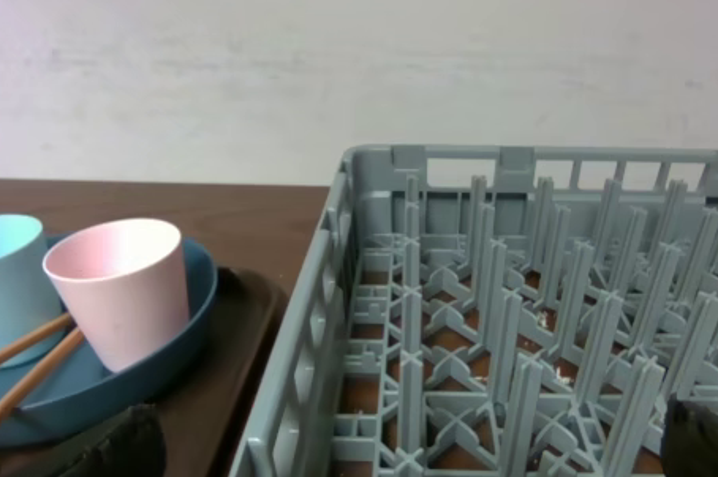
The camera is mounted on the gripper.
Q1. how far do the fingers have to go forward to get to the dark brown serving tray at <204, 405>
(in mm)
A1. Looks like 175 millimeters.

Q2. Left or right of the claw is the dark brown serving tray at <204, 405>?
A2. My answer: left.

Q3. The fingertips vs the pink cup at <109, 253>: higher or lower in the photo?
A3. The fingertips are lower in the photo.

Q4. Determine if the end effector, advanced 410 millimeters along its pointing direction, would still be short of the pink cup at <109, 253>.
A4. No.

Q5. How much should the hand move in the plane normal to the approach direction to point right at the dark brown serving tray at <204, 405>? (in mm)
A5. Go 121 millimeters to the left and 139 millimeters down.

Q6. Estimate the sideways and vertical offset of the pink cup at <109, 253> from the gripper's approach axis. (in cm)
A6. The in-plane displacement from the gripper axis to the pink cup at <109, 253> amounts to 19.0 centimeters to the left and 6.2 centimeters down.

